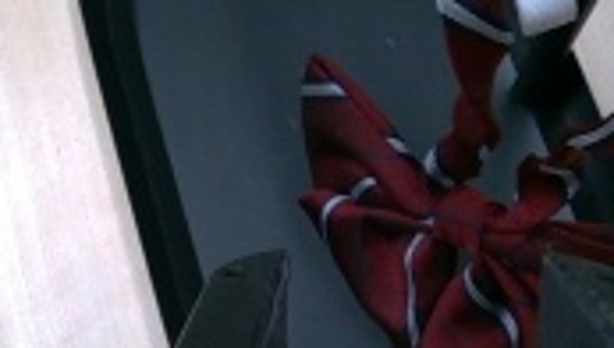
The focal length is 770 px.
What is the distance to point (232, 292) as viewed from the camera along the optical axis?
90mm

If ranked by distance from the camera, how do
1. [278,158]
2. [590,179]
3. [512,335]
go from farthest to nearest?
[278,158] → [590,179] → [512,335]

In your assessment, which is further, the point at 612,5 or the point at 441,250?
the point at 612,5

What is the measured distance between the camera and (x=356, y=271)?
0.246 m

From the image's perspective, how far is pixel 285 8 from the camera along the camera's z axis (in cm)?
30.3

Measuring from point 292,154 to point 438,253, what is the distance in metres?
0.080

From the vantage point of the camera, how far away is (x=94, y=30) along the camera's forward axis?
0.289 meters

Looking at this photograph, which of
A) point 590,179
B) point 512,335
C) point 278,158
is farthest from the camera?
point 278,158

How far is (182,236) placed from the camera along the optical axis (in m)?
0.279

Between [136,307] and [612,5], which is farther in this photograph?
[612,5]

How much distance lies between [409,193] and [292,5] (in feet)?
0.385

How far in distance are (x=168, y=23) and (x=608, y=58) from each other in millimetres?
167

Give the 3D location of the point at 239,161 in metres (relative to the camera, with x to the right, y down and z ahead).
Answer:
(-0.024, -0.004, 0.286)

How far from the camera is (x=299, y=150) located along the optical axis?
0.286 m

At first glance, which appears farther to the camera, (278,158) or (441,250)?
(278,158)

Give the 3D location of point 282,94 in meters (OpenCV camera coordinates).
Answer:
(-0.009, -0.029, 0.293)

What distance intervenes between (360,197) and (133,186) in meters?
0.081

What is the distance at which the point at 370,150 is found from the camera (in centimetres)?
21.9

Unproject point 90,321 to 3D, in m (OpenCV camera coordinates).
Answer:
(-0.077, 0.053, 0.273)

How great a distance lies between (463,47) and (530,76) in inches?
4.85

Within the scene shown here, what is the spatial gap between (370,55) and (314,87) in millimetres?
68

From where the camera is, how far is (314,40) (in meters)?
0.298

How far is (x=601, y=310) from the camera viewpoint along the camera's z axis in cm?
8.3
